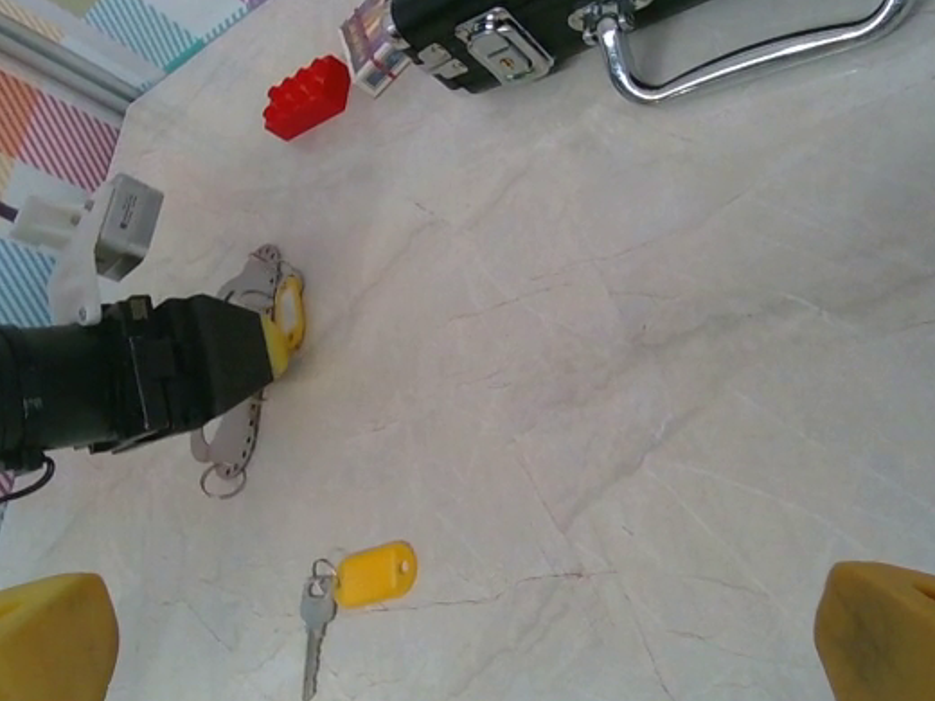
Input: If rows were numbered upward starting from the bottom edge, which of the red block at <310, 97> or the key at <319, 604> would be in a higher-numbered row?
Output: the red block
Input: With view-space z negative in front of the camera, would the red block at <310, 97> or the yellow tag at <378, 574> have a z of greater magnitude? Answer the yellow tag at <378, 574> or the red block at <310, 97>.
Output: the red block
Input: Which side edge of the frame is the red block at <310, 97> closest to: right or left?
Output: left
